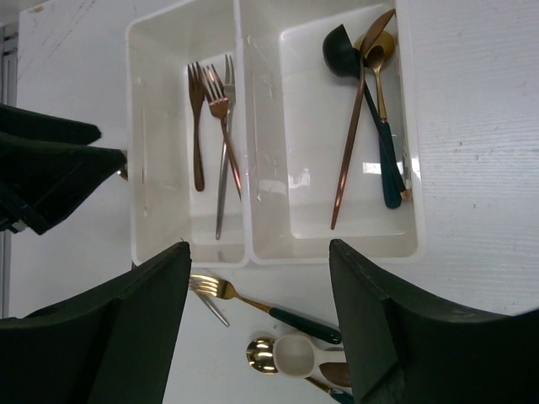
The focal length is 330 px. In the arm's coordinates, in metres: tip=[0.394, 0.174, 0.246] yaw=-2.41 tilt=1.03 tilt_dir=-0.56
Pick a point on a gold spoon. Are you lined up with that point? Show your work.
Gold spoon: pixel (382, 50)
Going straight down, the gripper lands at: (355, 239)
Error right in the image ≈ 0.040 m
Error up in the image ≈ 0.182 m
Image right, in the arm's axes = (cos(yaw), sin(yaw)) = (cos(-2.41), sin(-2.41)) = (-0.744, -0.668)
Image up, in the arm's axes = (-sin(yaw), cos(yaw)) = (0.668, -0.744)
Move = error right × image right + error up × image up = 0.040 × (-0.744, -0.668) + 0.182 × (0.668, -0.744) = (0.092, -0.162) m
New position = tip + move = (0.394, 0.174) + (0.092, -0.162) = (0.486, 0.012) m
Length of the move = √(0.092² + (-0.162)²) = 0.186 m
Lined up (within 0.02 m)? 0.186 ≥ 0.02, so no
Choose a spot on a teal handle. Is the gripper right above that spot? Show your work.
Teal handle: pixel (321, 332)
Going straight down, the gripper lands at: (355, 239)
Error right in the image ≈ -0.037 m
Error up in the image ≈ -0.095 m
Image right, in the arm's axes = (cos(yaw), sin(yaw)) = (cos(-2.41), sin(-2.41)) = (-0.744, -0.668)
Image up, in the arm's axes = (-sin(yaw), cos(yaw)) = (0.668, -0.744)
Move = error right × image right + error up × image up = -0.037 × (-0.744, -0.668) + (-0.095) × (0.668, -0.744) = (-0.036, 0.095) m
New position = tip + move = (0.394, 0.174) + (-0.036, 0.095) = (0.358, 0.269) m
Length of the move = √((-0.036)² + 0.095²) = 0.102 m
Lined up (within 0.02 m)? 0.102 ≥ 0.02, so no
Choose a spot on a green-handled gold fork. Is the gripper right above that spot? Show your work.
Green-handled gold fork: pixel (200, 284)
Going straight down, the gripper lands at: (355, 239)
Error right in the image ≈ -0.194 m
Error up in the image ≈ -0.054 m
Image right, in the arm's axes = (cos(yaw), sin(yaw)) = (cos(-2.41), sin(-2.41)) = (-0.744, -0.668)
Image up, in the arm's axes = (-sin(yaw), cos(yaw)) = (0.668, -0.744)
Move = error right × image right + error up × image up = -0.194 × (-0.744, -0.668) + (-0.054) × (0.668, -0.744) = (0.108, 0.170) m
New position = tip + move = (0.394, 0.174) + (0.108, 0.170) = (0.502, 0.344) m
Length of the move = √(0.108² + 0.170²) = 0.201 m
Lined up (within 0.02 m)? 0.201 ≥ 0.02, so no
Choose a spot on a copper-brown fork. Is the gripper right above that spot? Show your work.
Copper-brown fork: pixel (217, 101)
Going straight down, the gripper lands at: (355, 239)
Error right in the image ≈ -0.151 m
Error up in the image ≈ 0.168 m
Image right, in the arm's axes = (cos(yaw), sin(yaw)) = (cos(-2.41), sin(-2.41)) = (-0.744, -0.668)
Image up, in the arm's axes = (-sin(yaw), cos(yaw)) = (0.668, -0.744)
Move = error right × image right + error up × image up = -0.151 × (-0.744, -0.668) + 0.168 × (0.668, -0.744) = (0.225, -0.024) m
New position = tip + move = (0.394, 0.174) + (0.225, -0.024) = (0.619, 0.150) m
Length of the move = √(0.225² + (-0.024)²) = 0.226 m
Lined up (within 0.02 m)? 0.226 ≥ 0.02, so no
